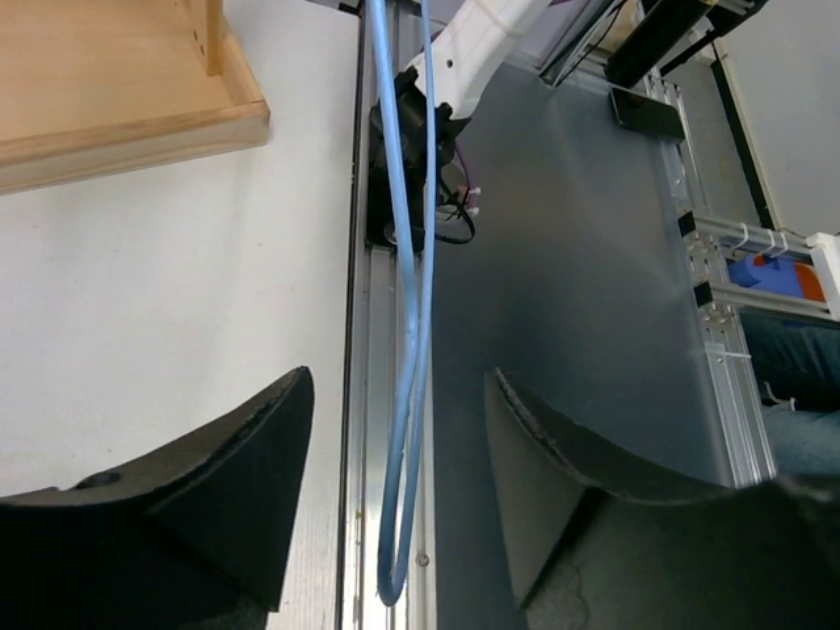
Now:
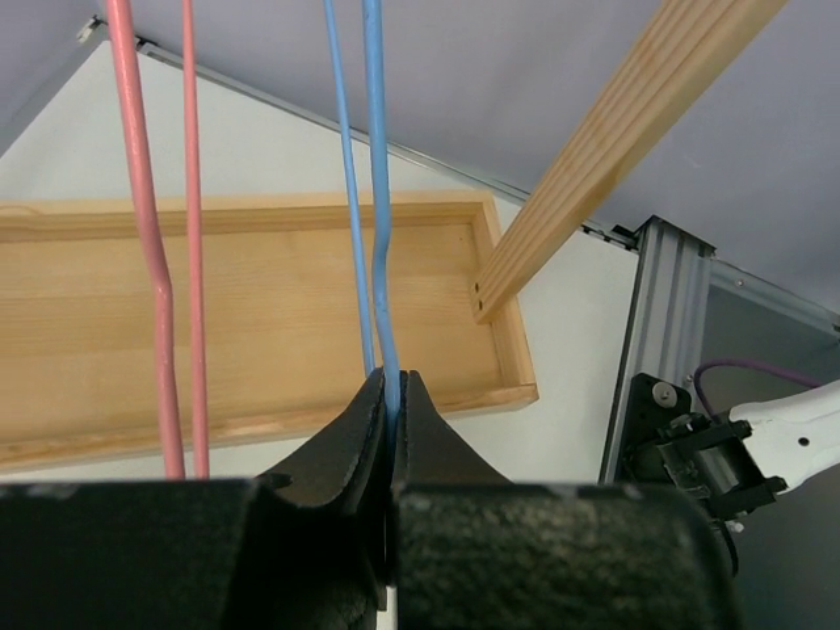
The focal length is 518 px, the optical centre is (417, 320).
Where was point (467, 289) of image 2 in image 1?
[190, 45]
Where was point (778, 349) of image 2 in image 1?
[492, 85]
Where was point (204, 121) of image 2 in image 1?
out of view
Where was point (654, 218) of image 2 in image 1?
out of view
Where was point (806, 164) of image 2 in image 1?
out of view
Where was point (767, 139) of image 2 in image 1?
out of view
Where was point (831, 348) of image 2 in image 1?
[533, 82]
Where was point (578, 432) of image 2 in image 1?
[325, 157]
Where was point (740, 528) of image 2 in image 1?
[478, 212]
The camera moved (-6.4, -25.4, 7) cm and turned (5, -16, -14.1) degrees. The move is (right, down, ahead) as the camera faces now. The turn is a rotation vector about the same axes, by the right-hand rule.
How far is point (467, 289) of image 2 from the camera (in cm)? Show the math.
Match in image 1: (190, 45)
Lens distortion: small
Corrected for the turn = (190, 45) rotated by (-5, 16, 14.1) degrees = (411, 89)
Shift in y = 89 - 289 = -200 px
Pixels from centre = 89 - 320 = -231 px
Depth = (focal length * move down - pixels from centre * move ahead) / shift = (518 * (-25.4) - (-231) * 7) / (-200) = (-13157.2 - (-1617)) / (-200) = -11540.2 / (-200) = 57.7 cm
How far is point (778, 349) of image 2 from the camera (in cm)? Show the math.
Match in image 1: (492, 85)
Lens distortion: small
Corrected for the turn = (492, 85) rotated by (-5, 16, 14.1) degrees = (699, 162)
Shift in y = 162 - 349 = -187 px
Pixels from centre = 162 - 320 = -158 px
Depth = (focal length * move down - pixels from centre * move ahead) / shift = (518 * (-25.4) - (-158) * 7) / (-187) = (-13157.2 - (-1106)) / (-187) = -12051.2 / (-187) = 64.4 cm
